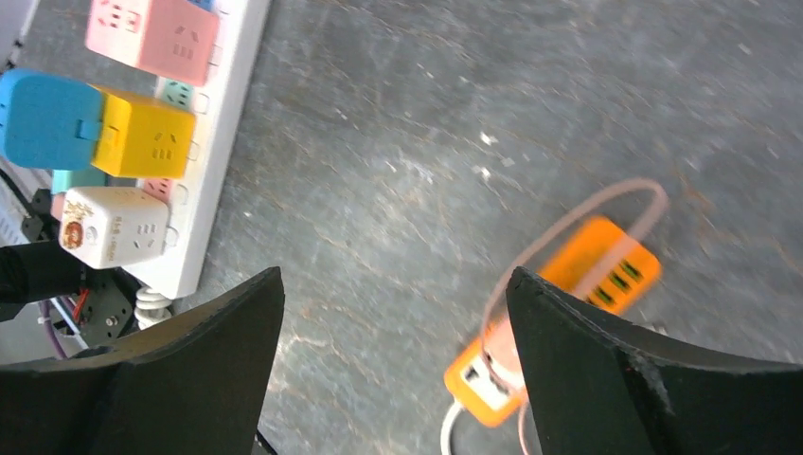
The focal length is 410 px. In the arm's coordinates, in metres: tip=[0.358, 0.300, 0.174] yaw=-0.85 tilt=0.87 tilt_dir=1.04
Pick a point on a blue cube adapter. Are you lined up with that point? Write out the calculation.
Blue cube adapter: pixel (51, 104)
Going straight down, the gripper lands at: (475, 236)
Error right in the image ≈ -0.270 m
Error up in the image ≈ 0.092 m
Image right, in the arm's axes = (cos(yaw), sin(yaw)) = (cos(-0.85), sin(-0.85)) = (0.660, -0.751)
Image up, in the arm's axes = (-sin(yaw), cos(yaw)) = (0.751, 0.660)
Move = error right × image right + error up × image up = -0.270 × (0.660, -0.751) + 0.092 × (0.751, 0.660) = (-0.109, 0.263) m
Target = tip + move = (0.358, 0.300) + (-0.109, 0.263) = (0.249, 0.563) m
Length of the move = √((-0.109)² + 0.263²) = 0.285 m
Lined up (within 0.02 m)? 0.285 ≥ 0.02, so no
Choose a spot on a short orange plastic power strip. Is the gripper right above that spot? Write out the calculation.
Short orange plastic power strip: pixel (633, 275)
Going straight down, the gripper lands at: (475, 236)
Error right in the image ≈ 0.100 m
Error up in the image ≈ -0.018 m
Image right, in the arm's axes = (cos(yaw), sin(yaw)) = (cos(-0.85), sin(-0.85)) = (0.660, -0.751)
Image up, in the arm's axes = (-sin(yaw), cos(yaw)) = (0.751, 0.660)
Move = error right × image right + error up × image up = 0.100 × (0.660, -0.751) + (-0.018) × (0.751, 0.660) = (0.052, -0.087) m
Target = tip + move = (0.358, 0.300) + (0.052, -0.087) = (0.410, 0.213) m
Length of the move = √(0.052² + (-0.087)²) = 0.101 m
Lined up (within 0.02 m)? 0.101 ≥ 0.02, so no
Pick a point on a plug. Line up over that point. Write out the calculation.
Plug: pixel (113, 232)
Going straight down, the gripper lands at: (475, 236)
Error right in the image ≈ -0.281 m
Error up in the image ≈ 0.000 m
Image right, in the arm's axes = (cos(yaw), sin(yaw)) = (cos(-0.85), sin(-0.85)) = (0.660, -0.751)
Image up, in the arm's axes = (-sin(yaw), cos(yaw)) = (0.751, 0.660)
Move = error right × image right + error up × image up = -0.281 × (0.660, -0.751) + 0.000 × (0.751, 0.660) = (-0.185, 0.211) m
Target = tip + move = (0.358, 0.300) + (-0.185, 0.211) = (0.173, 0.511) m
Length of the move = √((-0.185)² + 0.211²) = 0.281 m
Lined up before the move (within 0.02 m)? 0.281 ≥ 0.02, so no
